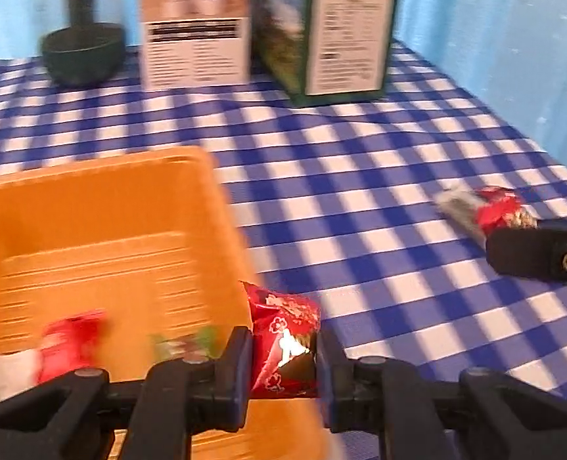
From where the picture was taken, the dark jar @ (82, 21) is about 0.566 m away.
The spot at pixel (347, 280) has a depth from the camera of 0.380 m.
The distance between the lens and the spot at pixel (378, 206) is 0.450 m.
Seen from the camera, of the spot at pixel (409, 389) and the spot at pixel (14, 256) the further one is the spot at pixel (14, 256).
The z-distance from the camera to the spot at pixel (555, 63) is 0.861 m.
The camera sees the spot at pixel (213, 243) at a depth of 0.335 m.
